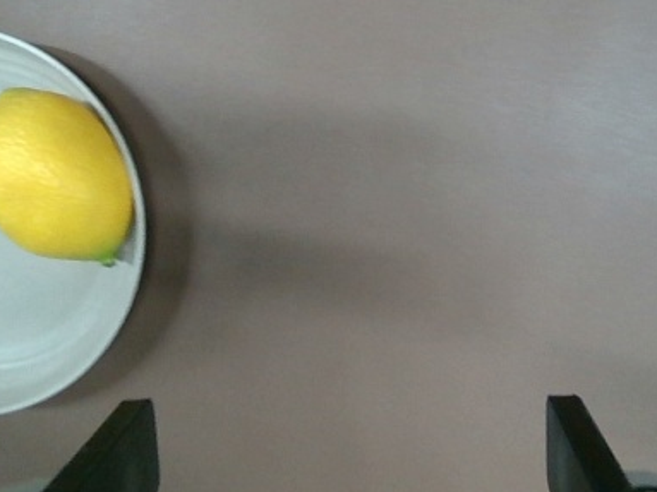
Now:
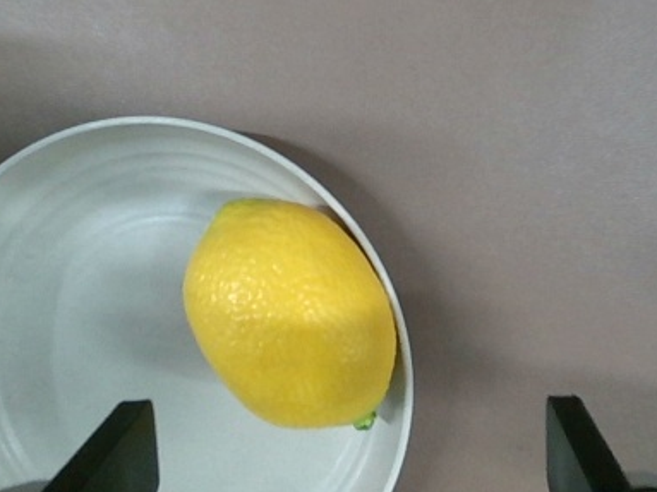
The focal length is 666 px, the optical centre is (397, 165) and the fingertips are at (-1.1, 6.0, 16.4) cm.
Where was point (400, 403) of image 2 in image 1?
[135, 250]
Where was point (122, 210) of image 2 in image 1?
out of view
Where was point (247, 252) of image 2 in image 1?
[5, 122]
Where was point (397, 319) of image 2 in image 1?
[132, 186]
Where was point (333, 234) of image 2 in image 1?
[78, 115]
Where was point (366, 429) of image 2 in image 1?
[109, 266]
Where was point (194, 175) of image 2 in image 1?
[5, 76]
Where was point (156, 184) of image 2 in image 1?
out of view
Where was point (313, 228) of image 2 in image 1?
[58, 109]
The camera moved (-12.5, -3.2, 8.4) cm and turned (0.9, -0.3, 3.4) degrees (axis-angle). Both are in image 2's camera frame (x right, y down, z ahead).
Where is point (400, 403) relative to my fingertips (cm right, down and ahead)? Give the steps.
Match in image 1: (135, 250)
Lens distortion: small
With the camera's turn undone = (135, 250) rotated by (-0.9, 0.3, -3.4) degrees = (144, 276)
Parallax in x = 144 - 400 = -256 px
Pixels from centre = 144 - 397 = -253 px
Depth = (focal length × move right - pixels from centre × move ahead) / parallax = (666 × (-12.5) - (-253) × 8.4) / (-256) = (-8325 - (-2125.2)) / (-256) = -6199.8 / (-256) = 24.2 cm
Right of the camera = (x - centre x) × depth / focal length = (400 - 397) × 24.2 / 666 = 0.1 cm
Down from the camera = (y - centre y) × depth / focal length = (403 - 165) × 24.2 / 666 = 8.6 cm
Offset = (right, down, depth) - fingertips = (0.1, 8.6, 24.2) - (-1.1, 6.0, 16.4) = (1.2, 2.6, 7.8) cm
Between the fingers? no
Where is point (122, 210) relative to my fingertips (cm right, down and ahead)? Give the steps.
Match in image 1: out of view, so can't triangulate
Depth by eye ≈ 26.8 cm
Right of the camera = (x - centre x) × depth / focal length = (122 - 397) × 26.8 / 666 = -11.1 cm
Down from the camera = (y - centre y) × depth / focal length = (210 - 165) × 26.8 / 666 = 1.8 cm
Offset = (right, down, depth) - fingertips = (-11.1, 1.8, 26.8) - (-1.1, 6.0, 16.4) = (-10.0, -4.2, 10.4) cm
Between the fingers? no
